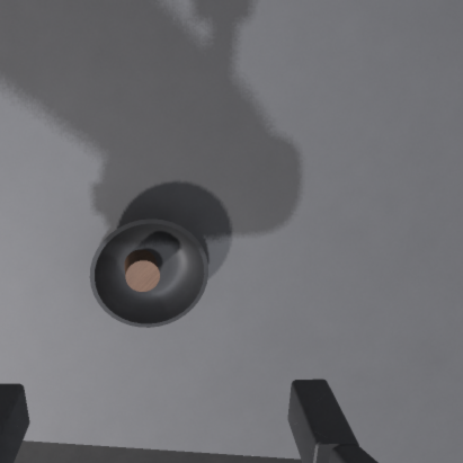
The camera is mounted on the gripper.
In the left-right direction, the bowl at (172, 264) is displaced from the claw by 0.5 cm right.
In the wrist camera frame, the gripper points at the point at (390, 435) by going down.
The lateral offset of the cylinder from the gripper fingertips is 1.6 cm left.
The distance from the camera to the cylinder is 30.4 cm.
